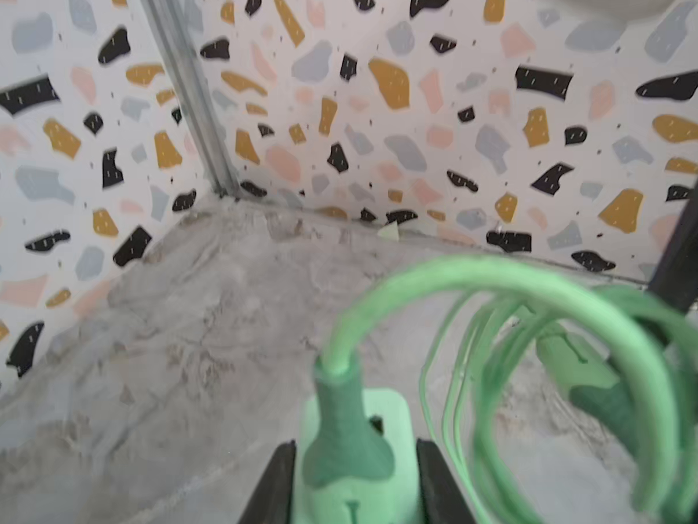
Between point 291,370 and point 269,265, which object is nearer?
point 291,370

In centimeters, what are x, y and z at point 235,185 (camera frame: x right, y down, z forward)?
(-18.4, -11.7, 63.6)

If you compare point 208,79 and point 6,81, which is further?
point 208,79

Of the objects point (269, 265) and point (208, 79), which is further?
point (208, 79)

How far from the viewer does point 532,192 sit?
0.460m

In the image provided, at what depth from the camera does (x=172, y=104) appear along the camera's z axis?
0.528m

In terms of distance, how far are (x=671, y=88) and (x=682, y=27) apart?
0.050 metres

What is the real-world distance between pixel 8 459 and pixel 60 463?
0.049 metres

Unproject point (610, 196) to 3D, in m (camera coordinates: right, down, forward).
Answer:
(0.298, -0.070, 0.428)

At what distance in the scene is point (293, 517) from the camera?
0.078 meters

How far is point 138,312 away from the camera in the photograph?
1.472 ft

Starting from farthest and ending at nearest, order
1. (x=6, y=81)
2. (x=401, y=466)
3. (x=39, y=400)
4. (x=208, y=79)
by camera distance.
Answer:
(x=208, y=79) > (x=39, y=400) > (x=6, y=81) > (x=401, y=466)

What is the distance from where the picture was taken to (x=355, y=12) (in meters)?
0.404

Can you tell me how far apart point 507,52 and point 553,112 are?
3.05 inches

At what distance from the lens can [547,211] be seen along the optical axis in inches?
18.46

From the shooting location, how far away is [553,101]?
1.272ft

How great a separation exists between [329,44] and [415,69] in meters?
0.103

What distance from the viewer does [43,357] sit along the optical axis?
42.3cm

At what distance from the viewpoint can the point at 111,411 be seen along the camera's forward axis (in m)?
0.373

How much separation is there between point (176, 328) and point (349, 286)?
0.625 ft

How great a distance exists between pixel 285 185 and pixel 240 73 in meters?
0.160

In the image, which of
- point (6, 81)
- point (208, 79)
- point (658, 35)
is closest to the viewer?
point (658, 35)

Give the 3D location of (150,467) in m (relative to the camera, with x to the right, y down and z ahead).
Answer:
(-0.165, 0.159, 0.338)
